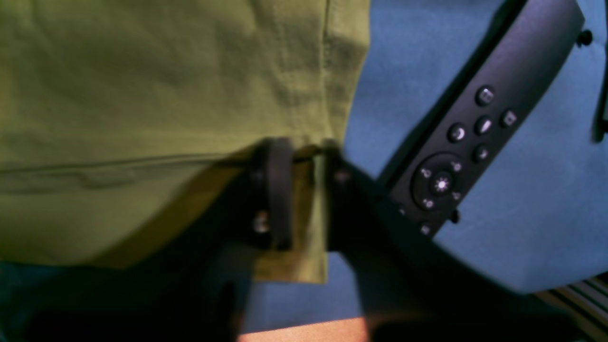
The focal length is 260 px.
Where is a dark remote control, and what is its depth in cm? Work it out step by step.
Pixel: (444, 156)
Edges: (453, 83), (516, 129)
Size in pixels = √((516 - 453)² + (129 - 83)²) = 78 px
True size ≈ 3.9 cm
Depth = focal length × true size / size in pixels = 260 × 3.9 / 78 = 13.0 cm
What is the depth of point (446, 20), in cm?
11.7
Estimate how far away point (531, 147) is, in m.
0.147
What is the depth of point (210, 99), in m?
0.106
